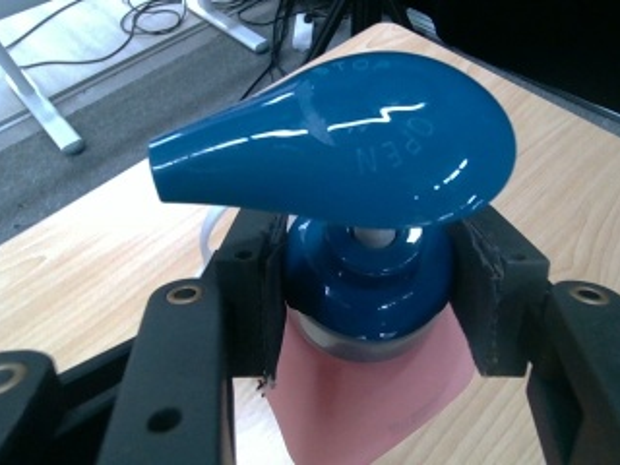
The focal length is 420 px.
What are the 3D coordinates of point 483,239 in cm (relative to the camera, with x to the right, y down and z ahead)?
(3.7, 0.1, 8.6)

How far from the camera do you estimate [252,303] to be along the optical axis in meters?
0.082

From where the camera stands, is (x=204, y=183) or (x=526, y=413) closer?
(x=204, y=183)

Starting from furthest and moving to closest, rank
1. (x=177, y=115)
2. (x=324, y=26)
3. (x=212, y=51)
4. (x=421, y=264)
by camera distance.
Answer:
1. (x=212, y=51)
2. (x=177, y=115)
3. (x=324, y=26)
4. (x=421, y=264)

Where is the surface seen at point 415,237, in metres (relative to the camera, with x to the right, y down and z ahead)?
(0.024, 0.001, 0.092)

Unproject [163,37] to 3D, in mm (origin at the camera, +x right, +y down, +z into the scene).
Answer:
(-570, -764, 1682)

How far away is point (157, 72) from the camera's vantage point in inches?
61.33

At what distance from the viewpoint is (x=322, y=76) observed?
2.78 inches

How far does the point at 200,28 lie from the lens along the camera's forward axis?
5.609 ft

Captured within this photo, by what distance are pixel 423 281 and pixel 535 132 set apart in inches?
16.76

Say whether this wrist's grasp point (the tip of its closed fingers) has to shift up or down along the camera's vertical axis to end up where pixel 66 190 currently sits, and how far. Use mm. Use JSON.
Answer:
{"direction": "up", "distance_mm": 117}

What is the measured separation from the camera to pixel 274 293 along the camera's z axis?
9.3 centimetres

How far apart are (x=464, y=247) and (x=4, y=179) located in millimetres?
1543

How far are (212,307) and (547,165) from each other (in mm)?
434

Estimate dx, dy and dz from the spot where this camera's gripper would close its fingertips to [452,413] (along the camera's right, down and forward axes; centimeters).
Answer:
(8.9, 13.3, 18.3)

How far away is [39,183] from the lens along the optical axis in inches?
50.86

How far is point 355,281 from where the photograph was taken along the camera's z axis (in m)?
0.094

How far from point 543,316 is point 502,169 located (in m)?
0.030

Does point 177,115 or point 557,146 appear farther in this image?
point 177,115

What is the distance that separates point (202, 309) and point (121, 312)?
1.033 ft

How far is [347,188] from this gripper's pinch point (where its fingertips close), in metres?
0.040

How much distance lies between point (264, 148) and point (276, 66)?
1.585 meters

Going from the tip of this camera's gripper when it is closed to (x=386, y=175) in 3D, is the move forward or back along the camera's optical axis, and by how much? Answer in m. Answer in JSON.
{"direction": "back", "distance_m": 0.041}

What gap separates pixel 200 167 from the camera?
7.0 cm

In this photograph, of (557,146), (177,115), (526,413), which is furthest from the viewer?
(177,115)

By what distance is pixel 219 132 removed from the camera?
0.071 meters

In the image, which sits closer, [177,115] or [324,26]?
[324,26]
